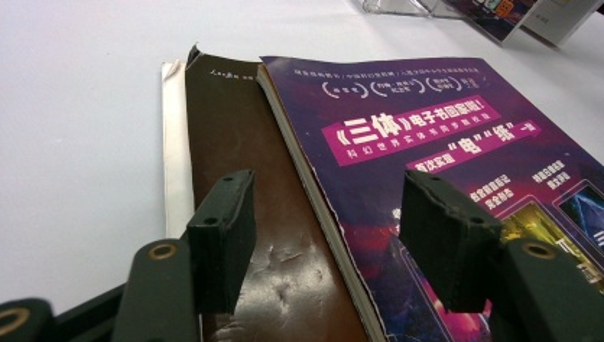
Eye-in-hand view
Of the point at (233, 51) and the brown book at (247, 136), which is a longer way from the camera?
point at (233, 51)
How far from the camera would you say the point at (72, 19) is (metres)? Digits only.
0.204
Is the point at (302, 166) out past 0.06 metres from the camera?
yes
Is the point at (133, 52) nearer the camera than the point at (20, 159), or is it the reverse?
point at (20, 159)
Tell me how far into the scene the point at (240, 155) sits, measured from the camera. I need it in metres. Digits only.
0.153
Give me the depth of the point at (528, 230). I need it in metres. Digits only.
0.152
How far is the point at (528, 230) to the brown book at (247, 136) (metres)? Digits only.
0.147
